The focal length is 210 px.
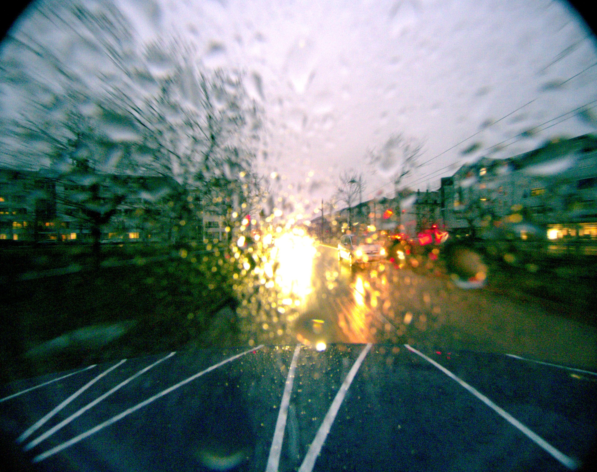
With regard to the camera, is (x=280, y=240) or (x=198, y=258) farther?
(x=280, y=240)

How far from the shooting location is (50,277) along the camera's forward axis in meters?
8.48

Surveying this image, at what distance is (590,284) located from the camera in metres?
5.98

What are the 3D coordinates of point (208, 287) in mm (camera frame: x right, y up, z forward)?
(-2815, -1517, 6469)

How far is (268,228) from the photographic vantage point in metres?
24.3

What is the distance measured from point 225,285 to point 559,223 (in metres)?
53.7

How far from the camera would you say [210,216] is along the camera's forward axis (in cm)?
6996

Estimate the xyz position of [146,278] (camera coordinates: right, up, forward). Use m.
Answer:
(-5.73, -1.51, 7.85)

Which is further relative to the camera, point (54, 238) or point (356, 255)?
point (54, 238)

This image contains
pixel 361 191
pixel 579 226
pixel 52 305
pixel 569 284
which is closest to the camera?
pixel 52 305

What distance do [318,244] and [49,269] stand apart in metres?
31.4

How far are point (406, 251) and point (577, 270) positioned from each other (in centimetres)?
1023

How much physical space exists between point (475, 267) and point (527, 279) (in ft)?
9.25

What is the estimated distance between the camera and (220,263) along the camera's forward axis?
1178cm

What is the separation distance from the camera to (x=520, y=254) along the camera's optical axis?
534 inches

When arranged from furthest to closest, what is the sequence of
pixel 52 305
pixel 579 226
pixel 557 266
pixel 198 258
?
pixel 579 226 → pixel 198 258 → pixel 557 266 → pixel 52 305

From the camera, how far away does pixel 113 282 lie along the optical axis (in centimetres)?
720

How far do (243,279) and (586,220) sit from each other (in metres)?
52.2

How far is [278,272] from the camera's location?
10.1 metres

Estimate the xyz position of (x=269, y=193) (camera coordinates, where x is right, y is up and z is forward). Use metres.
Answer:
(-2.98, 4.33, 20.48)

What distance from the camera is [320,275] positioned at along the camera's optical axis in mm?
8940

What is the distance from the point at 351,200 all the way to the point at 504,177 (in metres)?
43.0

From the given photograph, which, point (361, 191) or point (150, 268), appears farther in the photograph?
point (361, 191)
